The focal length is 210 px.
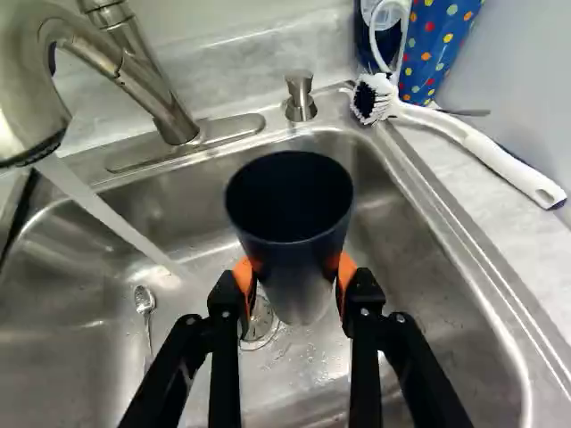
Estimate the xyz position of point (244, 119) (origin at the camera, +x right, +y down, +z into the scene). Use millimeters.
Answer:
(-84, -172, 354)

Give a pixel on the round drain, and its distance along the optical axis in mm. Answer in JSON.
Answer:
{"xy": [260, 325], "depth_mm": 408}

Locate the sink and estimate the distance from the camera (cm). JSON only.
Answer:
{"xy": [401, 258], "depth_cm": 31.5}

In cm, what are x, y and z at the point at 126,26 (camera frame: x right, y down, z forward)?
(-17.2, -20.1, 20.8)

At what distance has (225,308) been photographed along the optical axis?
12.2 cm

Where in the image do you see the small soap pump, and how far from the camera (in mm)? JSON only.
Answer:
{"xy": [301, 97], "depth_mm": 328}

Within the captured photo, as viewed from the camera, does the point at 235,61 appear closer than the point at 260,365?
Yes

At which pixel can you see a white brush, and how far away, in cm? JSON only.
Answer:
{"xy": [477, 145], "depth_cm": 26.9}

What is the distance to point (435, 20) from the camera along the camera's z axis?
0.235 meters

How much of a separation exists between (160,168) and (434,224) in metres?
0.386

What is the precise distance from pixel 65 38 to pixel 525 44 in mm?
424

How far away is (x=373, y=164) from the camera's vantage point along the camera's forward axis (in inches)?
12.35

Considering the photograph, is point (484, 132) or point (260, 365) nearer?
point (484, 132)

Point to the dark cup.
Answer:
(299,254)

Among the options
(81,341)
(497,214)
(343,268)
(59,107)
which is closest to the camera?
(59,107)

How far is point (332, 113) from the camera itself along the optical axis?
35.3 centimetres

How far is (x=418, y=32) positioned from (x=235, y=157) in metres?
0.290

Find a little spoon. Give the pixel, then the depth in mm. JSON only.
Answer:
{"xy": [145, 300], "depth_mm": 416}

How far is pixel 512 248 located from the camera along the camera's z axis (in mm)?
217

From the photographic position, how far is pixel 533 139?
234 mm

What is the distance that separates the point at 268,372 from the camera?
365 mm

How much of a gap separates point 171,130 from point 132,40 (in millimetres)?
104

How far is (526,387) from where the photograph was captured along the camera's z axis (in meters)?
0.162
